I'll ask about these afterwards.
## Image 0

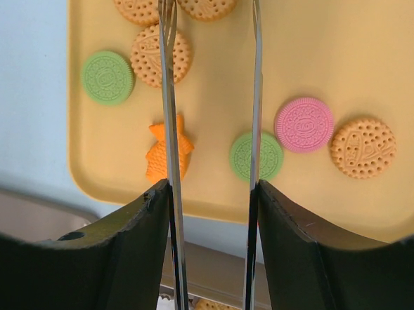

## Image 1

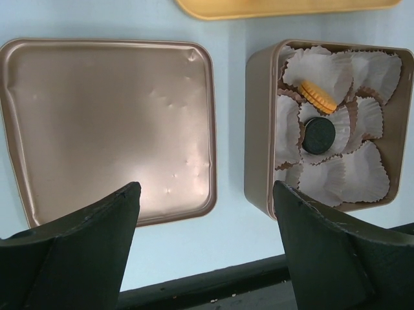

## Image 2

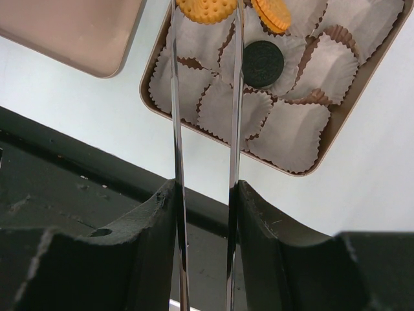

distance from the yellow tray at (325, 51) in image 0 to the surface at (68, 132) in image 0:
22 cm
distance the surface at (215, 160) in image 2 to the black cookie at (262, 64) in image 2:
12 cm
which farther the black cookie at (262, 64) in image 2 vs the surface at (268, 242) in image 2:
the black cookie at (262, 64) in image 2
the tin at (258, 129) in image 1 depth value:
26 cm
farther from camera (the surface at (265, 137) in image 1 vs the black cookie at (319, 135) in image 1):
the black cookie at (319, 135) in image 1
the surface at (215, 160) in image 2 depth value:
30 cm
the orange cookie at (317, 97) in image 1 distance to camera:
27 cm
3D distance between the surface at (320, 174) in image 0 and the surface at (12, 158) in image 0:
28 cm
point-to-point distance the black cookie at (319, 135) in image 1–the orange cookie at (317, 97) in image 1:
6 cm
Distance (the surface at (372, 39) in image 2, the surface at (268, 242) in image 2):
26 cm
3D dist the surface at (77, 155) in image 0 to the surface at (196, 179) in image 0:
11 cm
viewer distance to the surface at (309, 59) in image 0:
21 cm
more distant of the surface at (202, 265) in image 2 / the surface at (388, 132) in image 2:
the surface at (202, 265) in image 2
